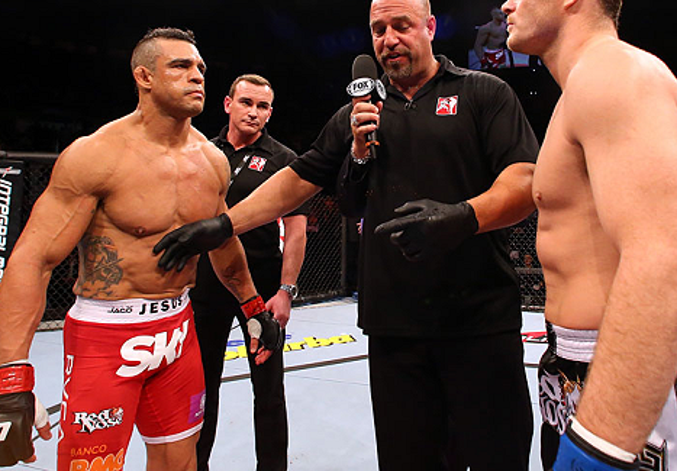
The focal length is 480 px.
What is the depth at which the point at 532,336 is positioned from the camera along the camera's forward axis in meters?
4.91

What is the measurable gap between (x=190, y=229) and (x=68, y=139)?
11.5 meters

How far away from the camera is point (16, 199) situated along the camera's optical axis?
4.98 metres

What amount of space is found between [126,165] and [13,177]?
4.25 m

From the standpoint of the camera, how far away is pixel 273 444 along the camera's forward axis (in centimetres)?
218

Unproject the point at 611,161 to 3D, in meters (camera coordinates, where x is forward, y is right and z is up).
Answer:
(0.73, 0.42, 0.11)

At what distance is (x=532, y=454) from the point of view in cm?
257

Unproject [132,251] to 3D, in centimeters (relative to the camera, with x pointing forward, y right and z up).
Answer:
(159, -65, -5)

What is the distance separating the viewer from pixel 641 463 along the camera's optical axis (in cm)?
85

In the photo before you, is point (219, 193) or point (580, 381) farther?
point (219, 193)

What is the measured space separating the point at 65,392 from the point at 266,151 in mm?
1508

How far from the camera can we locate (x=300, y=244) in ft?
8.43

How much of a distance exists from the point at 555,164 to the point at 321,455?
219cm

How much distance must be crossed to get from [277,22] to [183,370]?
42.1 feet

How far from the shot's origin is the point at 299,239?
2582 millimetres

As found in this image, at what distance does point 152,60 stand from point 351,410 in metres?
2.39

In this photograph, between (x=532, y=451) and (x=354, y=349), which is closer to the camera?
(x=532, y=451)

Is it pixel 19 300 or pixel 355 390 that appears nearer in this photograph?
pixel 19 300

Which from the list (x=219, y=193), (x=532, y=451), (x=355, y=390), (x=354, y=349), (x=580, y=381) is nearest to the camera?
(x=580, y=381)

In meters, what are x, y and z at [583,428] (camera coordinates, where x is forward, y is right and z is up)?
(0.67, 0.35, -0.28)

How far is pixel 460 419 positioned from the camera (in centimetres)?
146

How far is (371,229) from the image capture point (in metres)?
1.65

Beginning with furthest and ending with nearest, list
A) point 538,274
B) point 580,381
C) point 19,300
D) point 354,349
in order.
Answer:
point 538,274 > point 354,349 > point 19,300 > point 580,381
